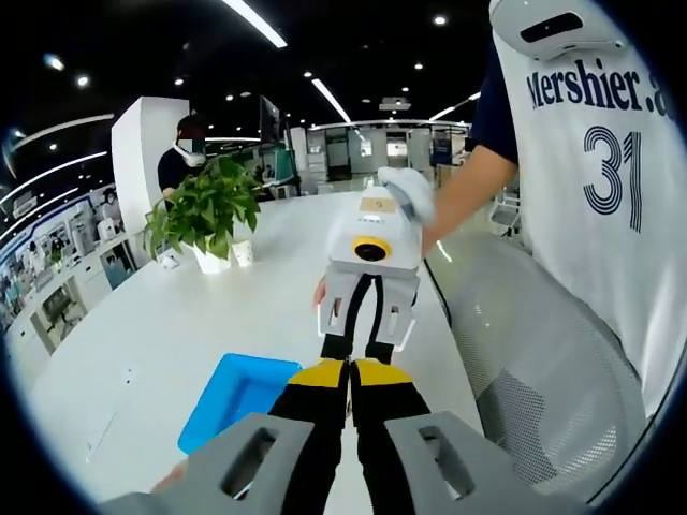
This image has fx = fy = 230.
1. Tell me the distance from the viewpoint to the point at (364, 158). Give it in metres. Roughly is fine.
About 5.19m
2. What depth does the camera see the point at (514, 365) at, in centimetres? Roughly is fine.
About 22cm
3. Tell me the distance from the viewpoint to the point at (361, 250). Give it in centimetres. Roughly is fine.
About 16cm
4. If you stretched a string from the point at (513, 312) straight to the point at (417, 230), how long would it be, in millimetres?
About 228mm
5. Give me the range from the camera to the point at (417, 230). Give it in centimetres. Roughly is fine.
About 17cm
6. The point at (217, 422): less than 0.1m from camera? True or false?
False
